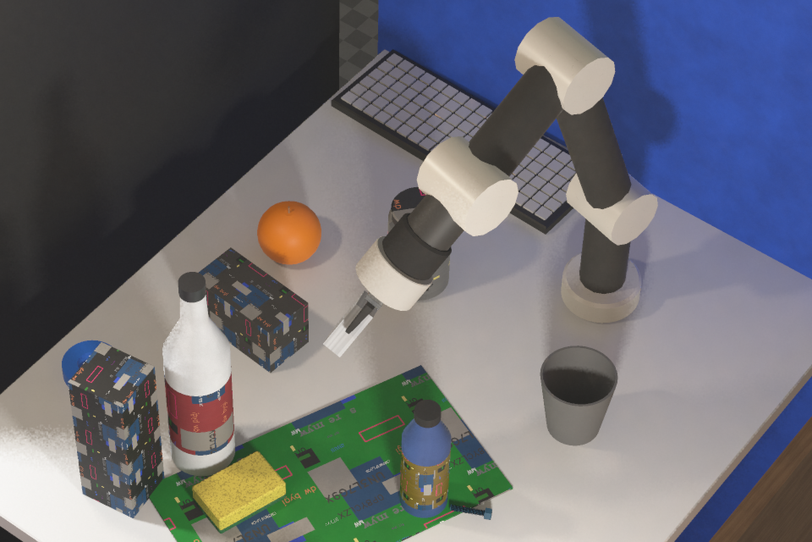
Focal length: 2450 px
[INFO] the box at (255, 310) → the spot at (573, 479) length: 43 cm
[INFO] the spot at (458, 133) depth estimate: 321 cm
[INFO] distance from the bolt at (473, 511) to the spot at (458, 133): 60 cm
[INFO] the block at (339, 333) z distance from camera: 270 cm
[INFO] distance between the keyboard at (443, 113) and the spot at (136, 453): 73 cm
[INFO] viewer distance to the bolt at (473, 511): 282 cm
[INFO] viewer distance to the keyboard at (443, 113): 324 cm
[INFO] viewer distance to the box at (255, 310): 293 cm
